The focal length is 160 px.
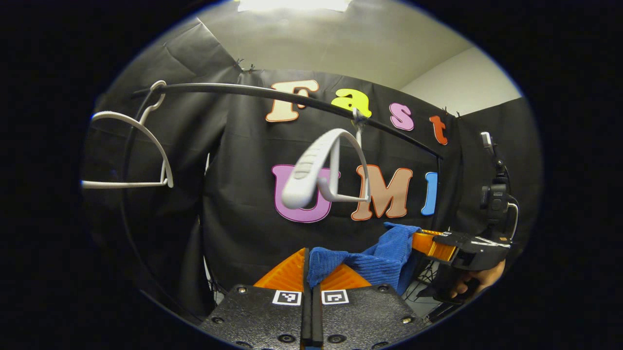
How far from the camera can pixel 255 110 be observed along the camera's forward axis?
0.72 metres

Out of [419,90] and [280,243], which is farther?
[419,90]

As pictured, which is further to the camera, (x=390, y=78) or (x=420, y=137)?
(x=390, y=78)

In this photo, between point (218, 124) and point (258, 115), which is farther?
point (258, 115)

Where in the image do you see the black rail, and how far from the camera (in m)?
(272,93), 0.192 m

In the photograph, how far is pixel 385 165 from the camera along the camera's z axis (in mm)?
707

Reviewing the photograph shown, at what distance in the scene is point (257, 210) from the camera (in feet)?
2.11

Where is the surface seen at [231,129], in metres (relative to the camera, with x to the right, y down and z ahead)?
(-0.391, -0.267, 0.674)

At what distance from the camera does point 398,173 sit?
2.274 ft

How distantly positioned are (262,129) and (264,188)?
0.33 metres

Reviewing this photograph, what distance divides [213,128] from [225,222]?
0.50 m

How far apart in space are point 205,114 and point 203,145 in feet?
0.52

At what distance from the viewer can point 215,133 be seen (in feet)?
2.00

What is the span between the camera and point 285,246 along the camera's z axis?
631 mm

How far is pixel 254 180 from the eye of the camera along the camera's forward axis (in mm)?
665

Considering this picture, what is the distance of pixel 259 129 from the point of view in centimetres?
70.8

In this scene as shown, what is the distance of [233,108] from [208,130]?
8.87 inches

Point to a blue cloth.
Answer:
(375, 259)

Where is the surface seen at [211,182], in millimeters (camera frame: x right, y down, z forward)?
(-456, 31, 615)
